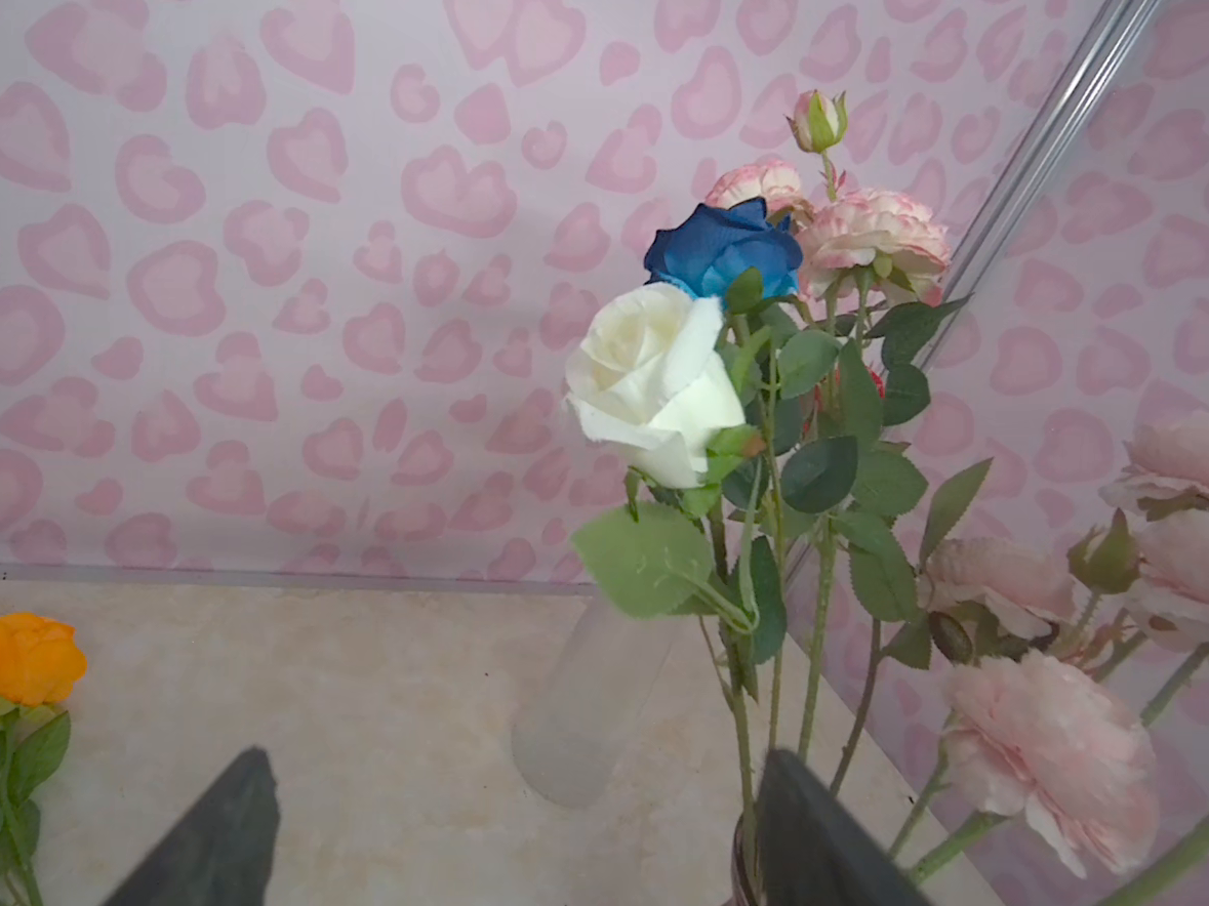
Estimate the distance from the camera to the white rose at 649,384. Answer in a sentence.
The depth is 7.4 in.

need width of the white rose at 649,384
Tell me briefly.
About 2.0 in, judging by the image.

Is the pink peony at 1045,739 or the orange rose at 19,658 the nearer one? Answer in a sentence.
It looks like the pink peony is nearer.

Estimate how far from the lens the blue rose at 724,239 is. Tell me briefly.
12.1 in from the camera.

